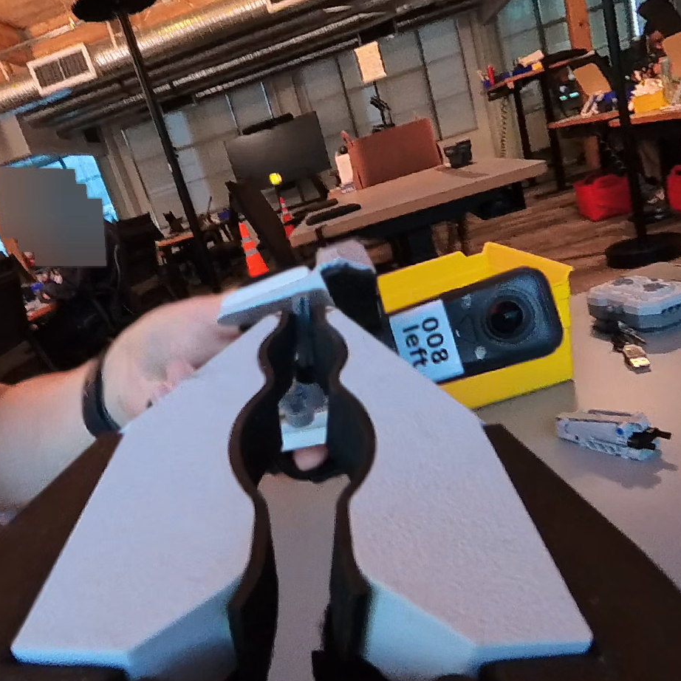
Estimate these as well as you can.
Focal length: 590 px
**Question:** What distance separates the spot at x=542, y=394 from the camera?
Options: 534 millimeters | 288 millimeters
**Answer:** 534 millimeters

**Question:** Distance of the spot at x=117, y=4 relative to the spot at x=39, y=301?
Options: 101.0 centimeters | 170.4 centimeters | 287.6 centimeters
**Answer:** 170.4 centimeters

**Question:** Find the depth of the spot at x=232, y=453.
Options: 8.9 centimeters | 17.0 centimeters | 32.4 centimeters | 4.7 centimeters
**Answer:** 8.9 centimeters

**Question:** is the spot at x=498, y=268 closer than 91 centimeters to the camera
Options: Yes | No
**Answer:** Yes

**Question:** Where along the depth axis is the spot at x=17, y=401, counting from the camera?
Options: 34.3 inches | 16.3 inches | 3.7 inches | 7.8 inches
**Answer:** 16.3 inches

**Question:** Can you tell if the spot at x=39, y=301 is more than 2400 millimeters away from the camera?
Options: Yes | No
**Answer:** Yes

